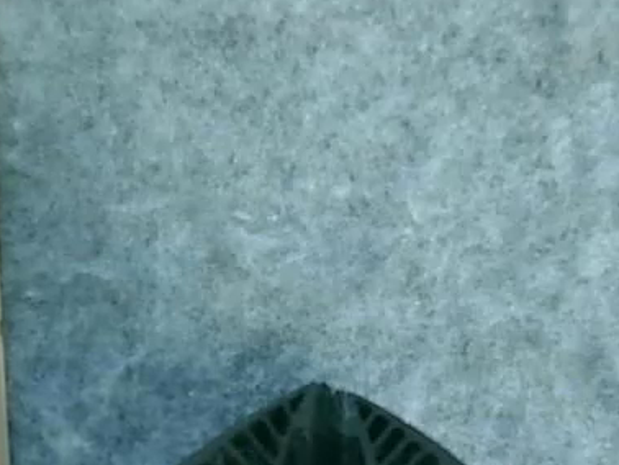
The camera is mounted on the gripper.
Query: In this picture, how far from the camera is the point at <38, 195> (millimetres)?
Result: Approx. 160 millimetres
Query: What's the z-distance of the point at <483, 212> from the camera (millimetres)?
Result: Approx. 142 millimetres
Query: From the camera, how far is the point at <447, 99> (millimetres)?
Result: Approx. 149 millimetres
